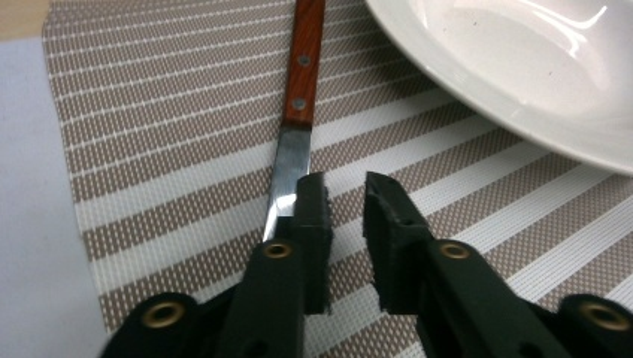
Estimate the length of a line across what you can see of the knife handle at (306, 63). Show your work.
Real size ≈ 1.3 cm
Edge pixels: (290, 61), (318, 65)
Apparent size = √((318 - 290)² + (65 - 61)²) = 28 px
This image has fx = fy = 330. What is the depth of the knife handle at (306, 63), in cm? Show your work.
Depth = focal length · real size / apparent size = 330 · 1.3 / 28 = 15.3 cm
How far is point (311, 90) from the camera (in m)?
0.143
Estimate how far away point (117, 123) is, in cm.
12.9
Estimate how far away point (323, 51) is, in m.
0.169
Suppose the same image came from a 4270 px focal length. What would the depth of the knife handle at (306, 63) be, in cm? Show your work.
Depth = focal length · real size / apparent size = 4270 · 1.3 / 28 = 198.2 cm
